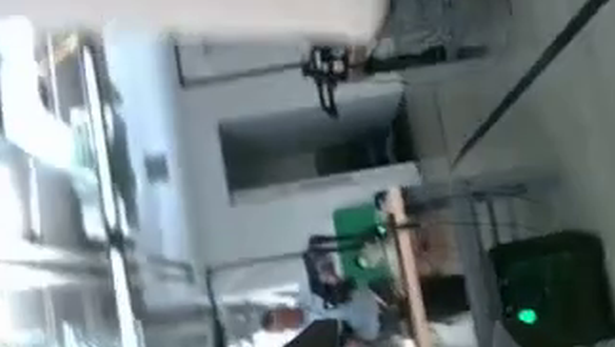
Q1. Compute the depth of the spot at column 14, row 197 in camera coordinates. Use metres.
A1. about 3.26 m

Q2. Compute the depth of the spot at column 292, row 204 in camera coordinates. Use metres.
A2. about 3.92 m

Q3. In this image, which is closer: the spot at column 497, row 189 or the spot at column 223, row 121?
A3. the spot at column 497, row 189

